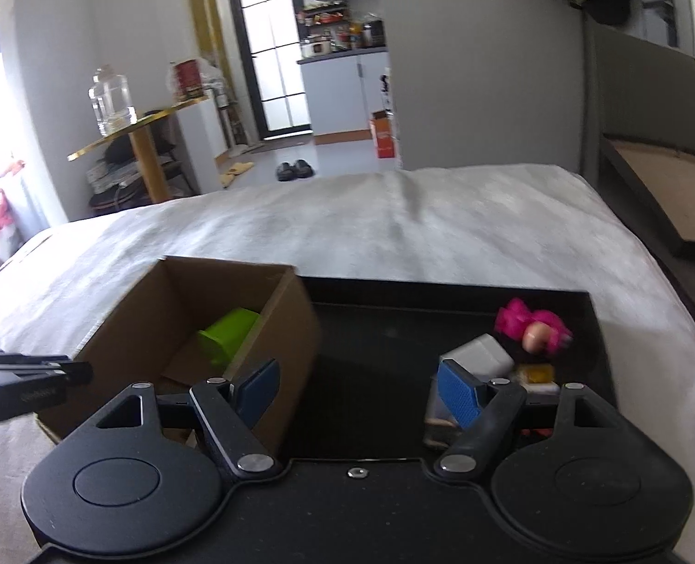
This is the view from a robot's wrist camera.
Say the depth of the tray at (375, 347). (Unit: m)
0.305m
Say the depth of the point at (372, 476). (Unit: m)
0.054m
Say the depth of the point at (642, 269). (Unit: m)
0.300m
